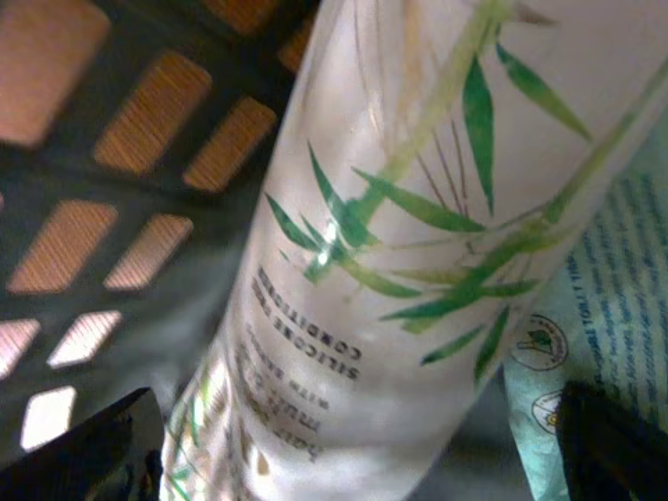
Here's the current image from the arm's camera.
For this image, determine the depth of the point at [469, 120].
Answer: 0.066 m
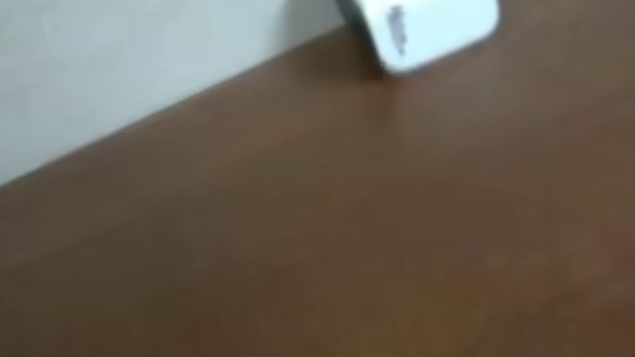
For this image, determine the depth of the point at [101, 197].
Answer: 0.531 m
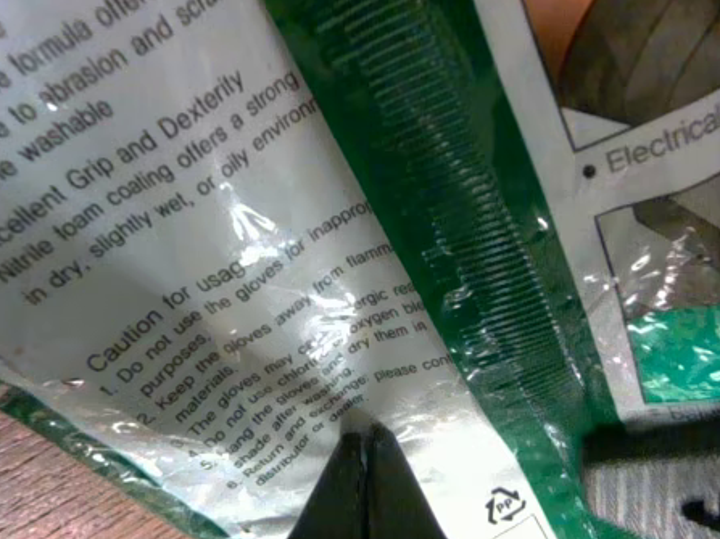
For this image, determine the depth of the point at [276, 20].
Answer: 0.065 m
